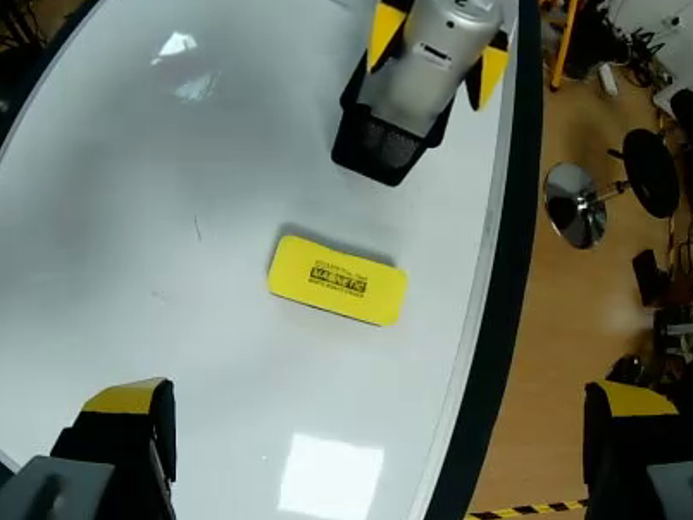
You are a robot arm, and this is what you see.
Set the gripper width for the yellow eraser: how wide is it, in cm?
Answer: about 4.7 cm
What distance separates the yellow eraser from the camera, in cm?
Answer: about 28.4 cm
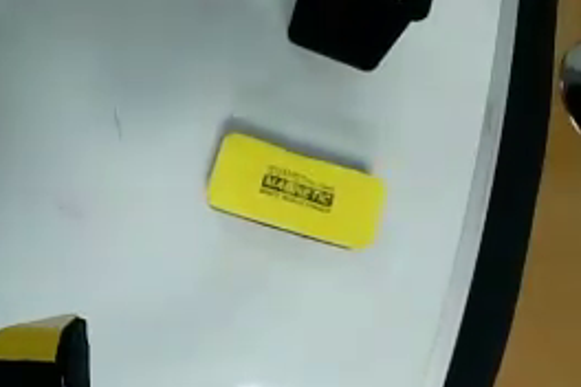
What distance separates the yellow eraser from the camera, in cm?
Answer: about 28.4 cm
